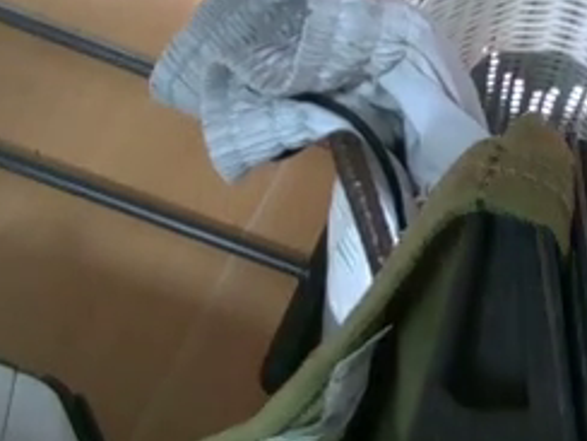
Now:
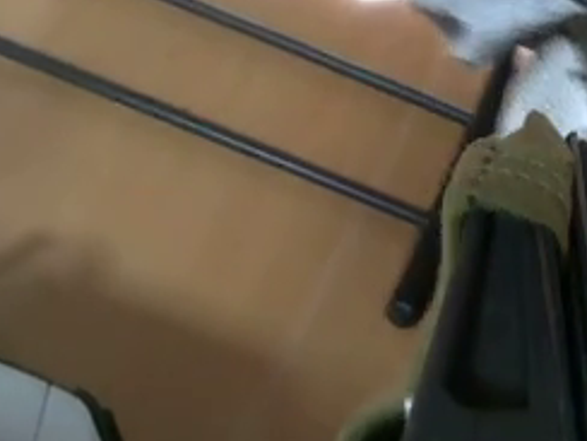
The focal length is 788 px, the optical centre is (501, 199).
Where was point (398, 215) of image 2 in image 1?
[271, 265]
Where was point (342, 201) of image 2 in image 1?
[212, 253]
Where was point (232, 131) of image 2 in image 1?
[88, 177]
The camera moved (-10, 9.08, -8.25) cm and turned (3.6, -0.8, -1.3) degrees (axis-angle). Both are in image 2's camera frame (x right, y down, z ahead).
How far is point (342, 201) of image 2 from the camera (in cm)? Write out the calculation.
Match in image 1: (212, 253)
Lens distortion: small
Corrected for the turn = (212, 253) rotated by (-3.6, 0.8, 1.3) degrees = (221, 296)
Disparity in x = 221 - 342 = -121 px
Pixels from centre = 221 - 501 = -280 px
Depth = (focal length · move right - pixels from centre · move ahead) / disparity = (788 · (-10) - (-280) · (-8.25)) / (-121) = (-7880 - 2310) / (-121) = -10190 / (-121) = 84.2 cm
